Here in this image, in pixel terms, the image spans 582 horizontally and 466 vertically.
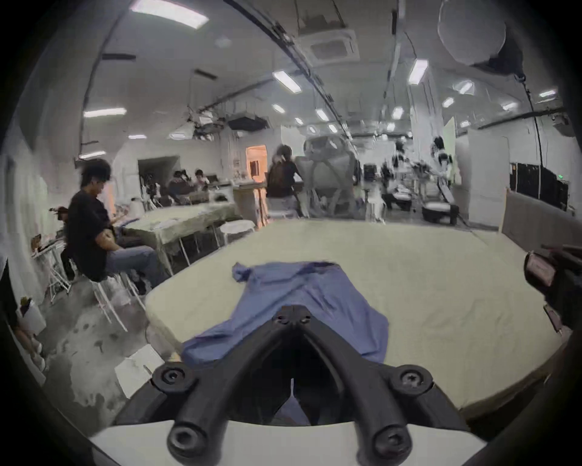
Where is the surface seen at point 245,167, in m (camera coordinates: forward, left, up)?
(7.066, 2.021, 2.875)

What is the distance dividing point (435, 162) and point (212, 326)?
3449 millimetres

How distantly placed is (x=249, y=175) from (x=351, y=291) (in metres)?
7.436

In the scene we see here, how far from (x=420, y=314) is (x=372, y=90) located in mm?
7784

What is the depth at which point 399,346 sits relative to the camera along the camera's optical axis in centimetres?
28.8

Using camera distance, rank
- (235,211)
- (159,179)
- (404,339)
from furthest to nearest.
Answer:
(159,179), (235,211), (404,339)

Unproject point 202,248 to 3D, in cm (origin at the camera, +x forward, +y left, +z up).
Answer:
(207.4, 116.6, -20.3)

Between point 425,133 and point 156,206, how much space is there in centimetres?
853.5

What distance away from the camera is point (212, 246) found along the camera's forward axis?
207.4 centimetres

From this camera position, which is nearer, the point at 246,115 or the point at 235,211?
the point at 235,211

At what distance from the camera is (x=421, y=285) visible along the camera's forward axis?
0.471 meters

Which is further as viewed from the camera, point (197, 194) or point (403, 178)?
point (403, 178)

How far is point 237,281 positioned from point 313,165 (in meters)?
1.054

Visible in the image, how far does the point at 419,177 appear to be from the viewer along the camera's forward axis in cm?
294.3

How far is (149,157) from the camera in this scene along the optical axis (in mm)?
4343

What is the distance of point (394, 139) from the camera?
5.727m

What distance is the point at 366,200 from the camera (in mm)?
1584

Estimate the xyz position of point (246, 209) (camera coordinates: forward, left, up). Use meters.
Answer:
(2.724, 0.728, 0.394)

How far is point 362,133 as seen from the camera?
246.41 inches

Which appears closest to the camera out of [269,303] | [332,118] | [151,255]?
[269,303]

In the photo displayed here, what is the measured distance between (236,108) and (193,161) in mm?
3045

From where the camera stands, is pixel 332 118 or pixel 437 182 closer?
pixel 437 182

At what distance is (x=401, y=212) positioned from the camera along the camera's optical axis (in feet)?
10.102
